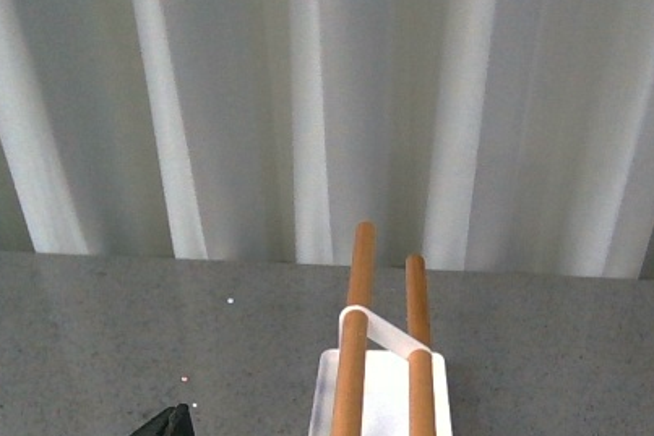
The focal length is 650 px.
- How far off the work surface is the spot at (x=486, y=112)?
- About 18.4 cm
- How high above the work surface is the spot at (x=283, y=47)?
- About 23.1 cm
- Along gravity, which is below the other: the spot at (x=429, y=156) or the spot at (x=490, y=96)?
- The spot at (x=429, y=156)
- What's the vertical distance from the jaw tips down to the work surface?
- About 27.5 cm
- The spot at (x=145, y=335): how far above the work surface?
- About 0.0 cm
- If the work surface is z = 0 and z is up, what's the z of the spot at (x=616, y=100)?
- About 19.8 cm
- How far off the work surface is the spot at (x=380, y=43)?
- About 24.0 cm
